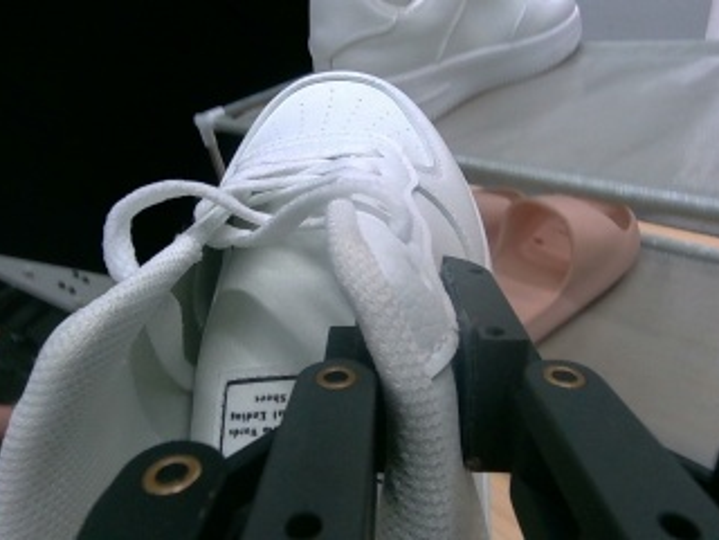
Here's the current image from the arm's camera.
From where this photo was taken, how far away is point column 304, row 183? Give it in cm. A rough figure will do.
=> 12
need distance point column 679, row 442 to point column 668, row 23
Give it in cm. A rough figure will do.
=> 156
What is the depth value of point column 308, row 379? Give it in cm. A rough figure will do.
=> 7
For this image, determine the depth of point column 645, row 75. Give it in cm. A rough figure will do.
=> 35
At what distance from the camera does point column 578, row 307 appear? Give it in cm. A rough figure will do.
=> 41
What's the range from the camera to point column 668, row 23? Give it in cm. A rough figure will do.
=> 140
